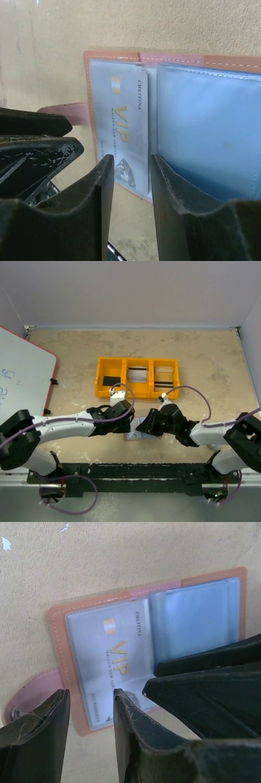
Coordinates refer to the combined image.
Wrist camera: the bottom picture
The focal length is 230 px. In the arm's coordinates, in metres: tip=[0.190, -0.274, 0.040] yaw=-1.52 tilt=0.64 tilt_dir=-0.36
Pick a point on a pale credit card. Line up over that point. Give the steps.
Pale credit card: at (108, 658)
Going straight down, the gripper lands at: (81, 678)
Error right in the picture: about 0.021 m
Error up in the picture: about 0.015 m
Picture right, in the arm's axes = (cos(yaw), sin(yaw)) = (cos(-1.52), sin(-1.52)) = (0.051, -0.999)
Picture up, in the arm's axes = (-sin(yaw), cos(yaw)) = (0.999, 0.051)
Move = error right * picture right + error up * picture up = 0.021 * (0.051, -0.999) + 0.015 * (0.999, 0.051) = (0.016, -0.020) m
New position = tip + move = (0.190, -0.274) + (0.016, -0.020) = (0.206, -0.294) m
Length of the move = sqrt(0.016^2 + (-0.020)^2) = 0.026 m
Lined up already (within 0.02 m)? 0.026 >= 0.02, so no
